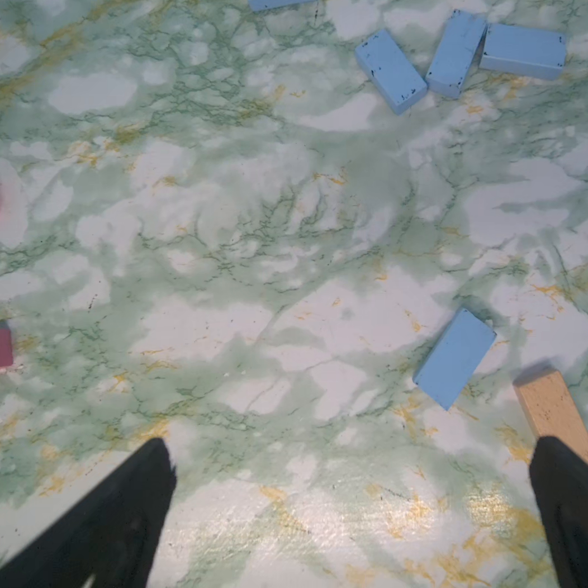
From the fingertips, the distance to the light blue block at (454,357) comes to 18.1 centimeters.
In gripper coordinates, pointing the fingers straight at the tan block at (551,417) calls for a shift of 13.6 centimeters right and 11.6 centimeters down.
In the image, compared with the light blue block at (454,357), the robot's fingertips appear lower.
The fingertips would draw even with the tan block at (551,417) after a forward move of 11.2 centimeters.
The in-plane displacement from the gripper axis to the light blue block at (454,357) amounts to 7.5 centimeters right and 9.1 centimeters down.
